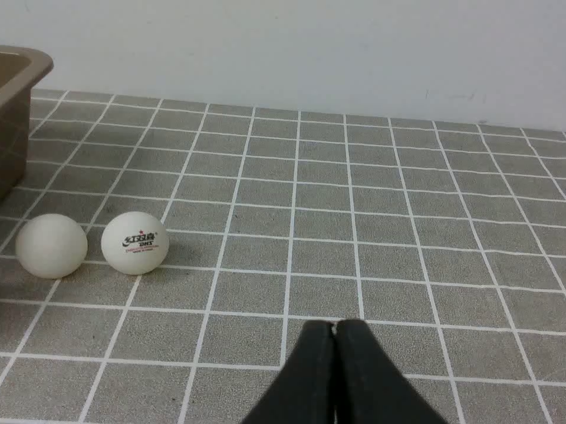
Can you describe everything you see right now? I see a grey surface marked with a grid of pale lines, with two whitish balls sitting side by side on the left. One of the balls has red and dark printing on it, and part of a brownish object shows at the left edge. A dark, pointed gripper reaches in from the bottom, and there is a pale wall at the back.
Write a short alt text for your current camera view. Two whitish balls rest on a grey gridded surface in front of a dark gripper.
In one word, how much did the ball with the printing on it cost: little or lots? Unknown
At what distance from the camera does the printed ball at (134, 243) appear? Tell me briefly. The distance between the lens and the printed ball at (134, 243) is 13.2 in.
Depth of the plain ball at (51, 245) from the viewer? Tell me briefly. The camera sees the plain ball at (51, 245) at a depth of 13.0 in.
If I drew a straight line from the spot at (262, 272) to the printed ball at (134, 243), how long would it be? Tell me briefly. The estimated distance from the printed ball at (134, 243) to the spot at (262, 272) is 3.3 in.
